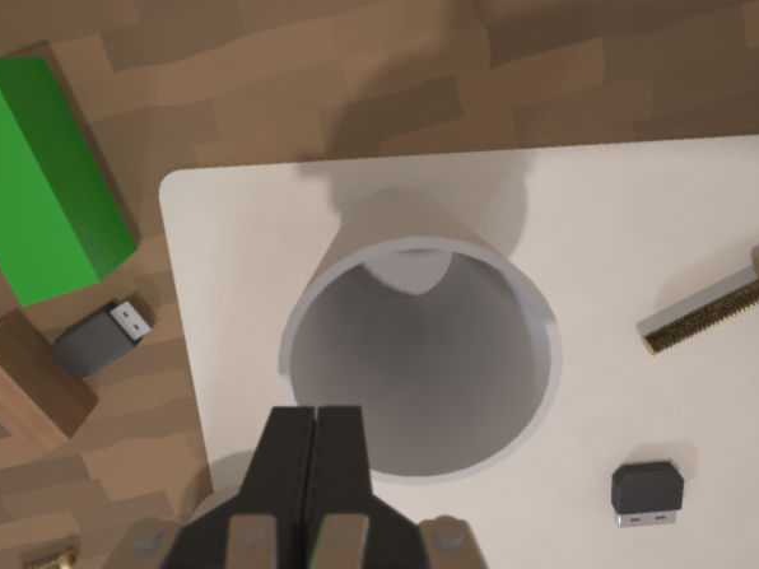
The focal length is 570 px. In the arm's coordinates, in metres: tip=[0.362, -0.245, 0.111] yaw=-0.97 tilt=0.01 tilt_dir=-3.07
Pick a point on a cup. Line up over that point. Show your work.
Cup: at (423, 341)
Where the gripper would land: (341, 254)
Error right in the image ≈ 0.032 m
Error up in the image ≈ -0.028 m
Image right, in the arm's axes = (cos(yaw), sin(yaw)) = (cos(-0.97), sin(-0.97)) = (0.565, -0.825)
Image up, in the arm's axes = (-sin(yaw), cos(yaw)) = (0.825, 0.565)
Move = error right × image right + error up × image up = 0.032 × (0.565, -0.825) + (-0.028) × (0.825, 0.565) = (-0.005, -0.042) m
Goal = tip + move = (0.362, -0.245) + (-0.005, -0.042) = (0.357, -0.287) m
Length of the move = √((-0.005)² + (-0.042)²) = 0.042 m
Lined up already (within 0.02 m)? 0.042 ≥ 0.02, so no
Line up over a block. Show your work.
Block: at (31, 180)
Where the gripper would land: (341, 254)
Error right in the image ≈ -0.107 m
Error up in the image ≈ 0.035 m
Image right, in the arm's axes = (cos(yaw), sin(yaw)) = (cos(-0.97), sin(-0.97)) = (0.565, -0.825)
Image up, in the arm's axes = (-sin(yaw), cos(yaw)) = (0.825, 0.565)
Move = error right × image right + error up × image up = -0.107 × (0.565, -0.825) + 0.035 × (0.825, 0.565) = (-0.032, 0.108) m
Goal = tip + move = (0.362, -0.245) + (-0.032, 0.108) = (0.330, -0.137) m
Length of the move = √((-0.032)² + 0.108²) = 0.113 m
Lined up already (within 0.02 m)? 0.113 ≥ 0.02, so no
